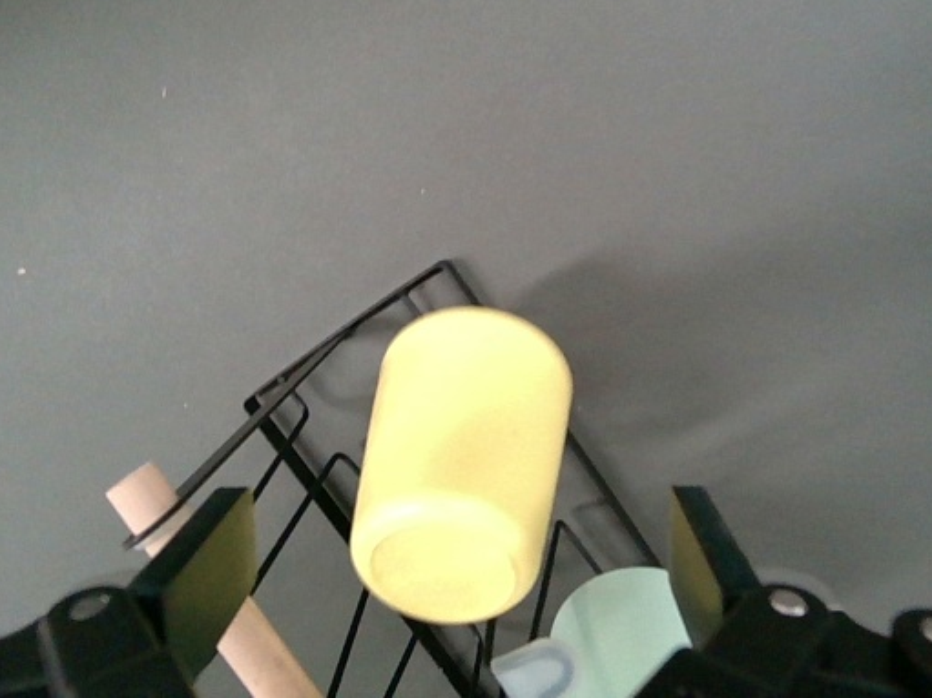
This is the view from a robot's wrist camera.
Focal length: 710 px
Does the yellow cup fit in 3.1 cm of space side to side? Reply YES or NO.
NO.
What is the maximum extent of the yellow cup? In cm, please.
10.2
Please report the distance between the lens and the yellow cup. In cm, please.
22.0
